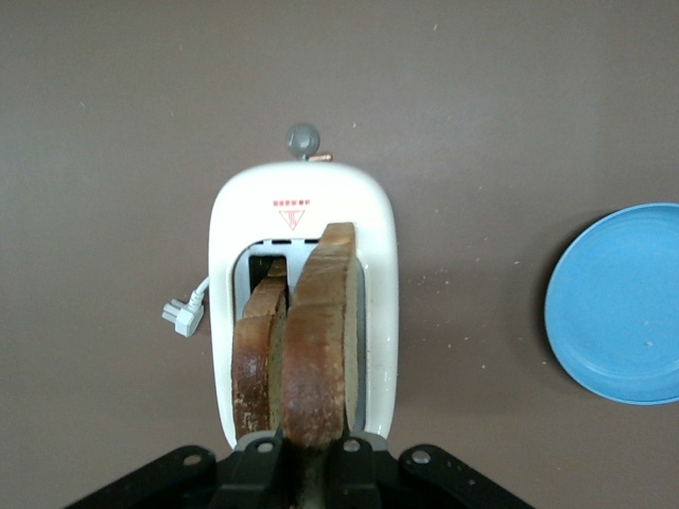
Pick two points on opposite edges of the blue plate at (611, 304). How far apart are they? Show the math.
Real size: about 18.5 cm
Edge pixels: (612, 214), (612, 399)
Size in the image = 399 - 214 = 185 px
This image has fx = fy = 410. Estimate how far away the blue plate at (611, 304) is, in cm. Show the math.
Distance from the camera = focal length * real size / size in the image = 410 * 18.5 / 185 = 41.0 cm
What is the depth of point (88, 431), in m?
0.483
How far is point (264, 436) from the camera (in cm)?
12.5
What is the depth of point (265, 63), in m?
0.412
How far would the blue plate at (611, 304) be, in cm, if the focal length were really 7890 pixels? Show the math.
Distance from the camera = focal length * real size / size in the image = 7890 * 18.5 / 185 = 789.0 cm
